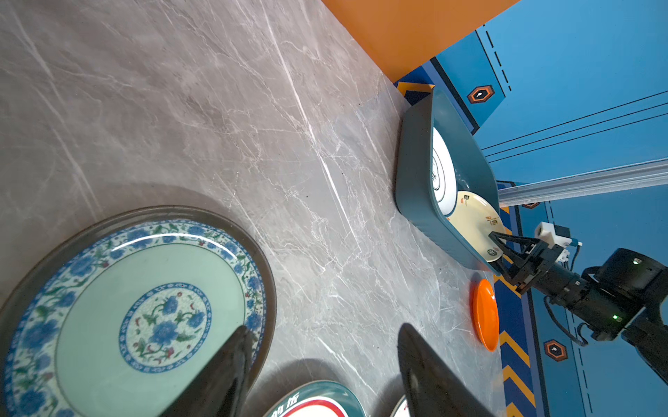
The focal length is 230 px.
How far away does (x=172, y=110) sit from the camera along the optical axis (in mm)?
190

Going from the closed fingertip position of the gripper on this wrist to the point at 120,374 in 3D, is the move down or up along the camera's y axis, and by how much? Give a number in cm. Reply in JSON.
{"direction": "down", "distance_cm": 4.8}

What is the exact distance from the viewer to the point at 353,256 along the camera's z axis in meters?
0.30

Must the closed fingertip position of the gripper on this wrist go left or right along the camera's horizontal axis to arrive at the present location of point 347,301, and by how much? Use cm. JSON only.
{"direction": "right", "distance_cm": 2.7}

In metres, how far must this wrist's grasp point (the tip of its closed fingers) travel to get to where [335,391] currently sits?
0.18

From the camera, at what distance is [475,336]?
53.6 centimetres

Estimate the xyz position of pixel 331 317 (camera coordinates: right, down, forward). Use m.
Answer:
(0.006, 0.119, 0.264)

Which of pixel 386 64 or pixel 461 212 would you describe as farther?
pixel 461 212

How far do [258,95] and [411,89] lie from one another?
0.36 meters

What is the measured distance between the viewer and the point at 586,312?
14.97 inches

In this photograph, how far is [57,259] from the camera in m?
0.13

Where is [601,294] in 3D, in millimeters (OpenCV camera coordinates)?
(448, 136, 378)

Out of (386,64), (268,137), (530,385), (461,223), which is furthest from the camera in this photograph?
(530,385)

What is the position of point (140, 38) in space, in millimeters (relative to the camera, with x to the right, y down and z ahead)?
(-145, -122, 183)

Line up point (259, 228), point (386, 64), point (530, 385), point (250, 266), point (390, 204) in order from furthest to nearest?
point (530, 385) → point (386, 64) → point (390, 204) → point (259, 228) → point (250, 266)

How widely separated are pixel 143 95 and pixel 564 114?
28.37 inches

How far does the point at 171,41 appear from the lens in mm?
198

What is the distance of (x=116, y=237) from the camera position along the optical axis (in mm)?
148

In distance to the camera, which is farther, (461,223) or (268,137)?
(461,223)

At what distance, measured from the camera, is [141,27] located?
18.5 cm

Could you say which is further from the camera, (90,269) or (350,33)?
(350,33)

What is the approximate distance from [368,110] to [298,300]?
0.971ft

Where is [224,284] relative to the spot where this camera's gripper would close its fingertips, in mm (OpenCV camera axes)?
(-82, 10, 99)

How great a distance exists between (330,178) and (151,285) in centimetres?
20.4

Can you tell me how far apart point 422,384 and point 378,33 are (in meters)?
0.46

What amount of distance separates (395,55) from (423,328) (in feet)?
1.49

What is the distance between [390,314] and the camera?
0.34 metres
